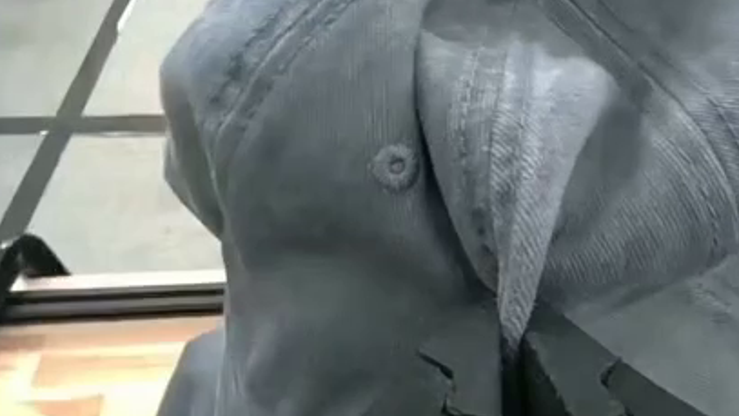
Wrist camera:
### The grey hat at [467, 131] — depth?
0.100 m

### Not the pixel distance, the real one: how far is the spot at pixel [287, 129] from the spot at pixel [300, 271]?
0.028 m

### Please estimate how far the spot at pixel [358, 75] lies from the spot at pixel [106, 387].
0.423 m

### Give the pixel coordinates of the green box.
I can't spot any green box.

